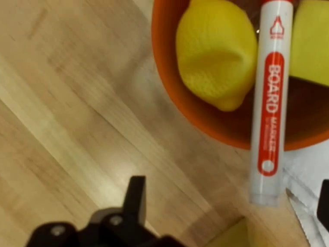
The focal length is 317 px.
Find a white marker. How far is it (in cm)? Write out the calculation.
Location: (271, 101)
Opposite edges: (253, 101), (286, 103)
Size in pixels = √((286 − 253)² + (103 − 101)²) = 33 px
Physical size ≈ 1.6 cm
Distance from the camera = focal length × physical size / size in pixels = 317 × 1.6 / 33 = 15.4 cm
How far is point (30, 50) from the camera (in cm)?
23.9
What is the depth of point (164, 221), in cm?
26.8
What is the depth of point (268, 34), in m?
0.16
